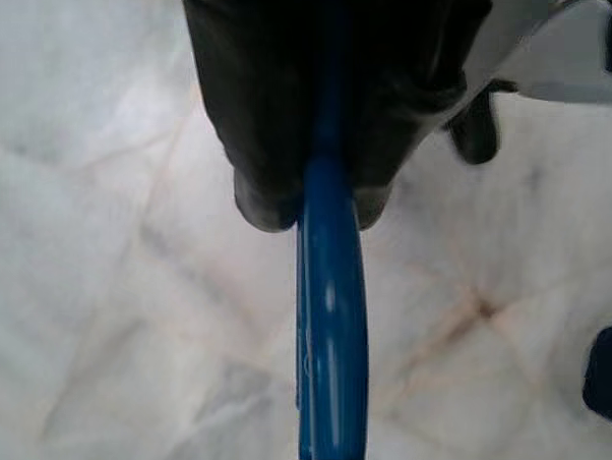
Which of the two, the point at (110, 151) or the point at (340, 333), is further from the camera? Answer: the point at (110, 151)
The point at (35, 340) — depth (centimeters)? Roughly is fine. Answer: about 62 centimetres
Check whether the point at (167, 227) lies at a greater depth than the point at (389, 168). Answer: yes
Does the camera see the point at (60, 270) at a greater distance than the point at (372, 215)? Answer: yes
